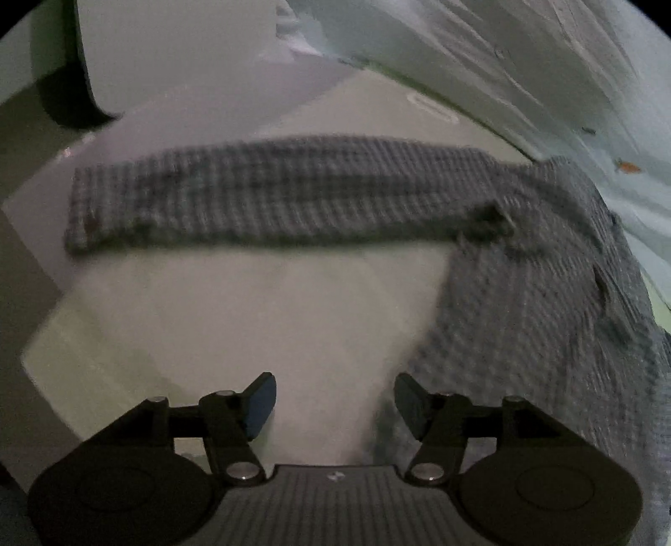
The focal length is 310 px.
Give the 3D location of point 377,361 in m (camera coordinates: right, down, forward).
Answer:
(0.026, 0.039, 0.220)

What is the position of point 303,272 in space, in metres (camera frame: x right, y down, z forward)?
(-0.029, -0.026, 0.239)

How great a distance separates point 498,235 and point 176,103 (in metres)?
0.432

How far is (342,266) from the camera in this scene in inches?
9.89

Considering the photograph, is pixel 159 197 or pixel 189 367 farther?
pixel 159 197

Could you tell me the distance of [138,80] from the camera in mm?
270

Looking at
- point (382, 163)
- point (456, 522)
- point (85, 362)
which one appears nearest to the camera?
point (456, 522)

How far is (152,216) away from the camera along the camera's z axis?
0.681ft

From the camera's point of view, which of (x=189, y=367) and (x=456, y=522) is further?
(x=189, y=367)

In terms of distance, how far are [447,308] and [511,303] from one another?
0.243 feet

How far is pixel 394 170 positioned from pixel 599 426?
351 mm

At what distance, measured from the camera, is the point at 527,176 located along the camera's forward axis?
39.0 centimetres

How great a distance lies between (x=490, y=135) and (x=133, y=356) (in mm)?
615

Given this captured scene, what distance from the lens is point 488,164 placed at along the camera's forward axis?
14.68 inches

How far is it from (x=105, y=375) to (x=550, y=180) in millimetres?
588

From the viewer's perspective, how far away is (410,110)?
1.426 ft

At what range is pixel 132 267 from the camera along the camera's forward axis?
19.9 centimetres

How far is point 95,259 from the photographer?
190 millimetres

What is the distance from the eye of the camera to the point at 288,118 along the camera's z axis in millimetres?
341

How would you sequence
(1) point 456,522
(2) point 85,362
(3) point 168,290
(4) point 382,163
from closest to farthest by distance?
(1) point 456,522
(2) point 85,362
(3) point 168,290
(4) point 382,163

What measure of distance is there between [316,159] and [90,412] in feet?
0.921

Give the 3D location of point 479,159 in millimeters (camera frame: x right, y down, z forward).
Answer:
(192, -205, 373)

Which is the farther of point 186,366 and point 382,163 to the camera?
point 382,163
